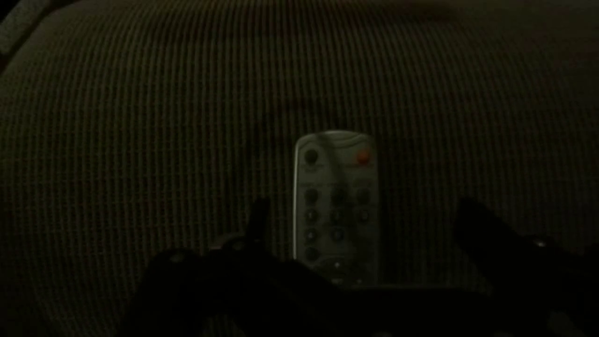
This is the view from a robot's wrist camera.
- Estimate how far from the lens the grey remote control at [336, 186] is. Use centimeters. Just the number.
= 19
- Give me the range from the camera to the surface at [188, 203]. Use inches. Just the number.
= 8
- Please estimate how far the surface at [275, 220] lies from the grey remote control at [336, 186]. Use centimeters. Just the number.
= 4
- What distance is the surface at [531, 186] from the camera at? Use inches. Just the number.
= 8
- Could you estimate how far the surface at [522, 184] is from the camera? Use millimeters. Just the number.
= 202
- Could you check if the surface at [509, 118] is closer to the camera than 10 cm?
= No
